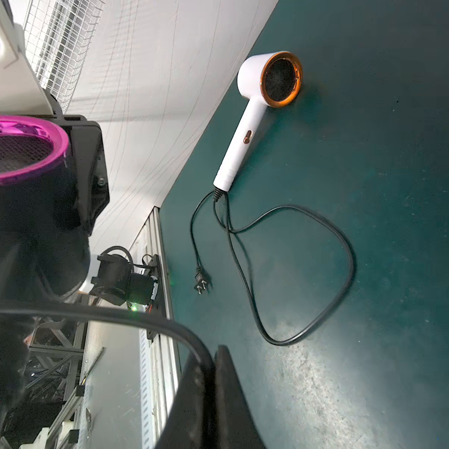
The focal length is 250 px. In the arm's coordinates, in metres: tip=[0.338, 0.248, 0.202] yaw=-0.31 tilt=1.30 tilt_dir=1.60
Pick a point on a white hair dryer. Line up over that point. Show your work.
White hair dryer: pixel (272, 78)
Spot straight below the gripper: (406, 400)
Error right in the image ≈ 0.001 m
Error up in the image ≈ 0.419 m
Image right, in the arm's axes = (cos(yaw), sin(yaw)) = (cos(-0.31), sin(-0.31)) = (0.952, -0.305)
Image up, in the arm's axes = (-sin(yaw), cos(yaw)) = (0.305, 0.952)
Move = error right × image right + error up × image up = 0.001 × (0.952, -0.305) + 0.419 × (0.305, 0.952) = (0.129, 0.399) m
Goal = tip + move = (0.338, 0.248) + (0.129, 0.399) = (0.467, 0.647) m
Distance to move = √(0.129² + 0.399²) = 0.419 m
Already lined up (within 0.02 m)? 0.419 ≥ 0.02, so no
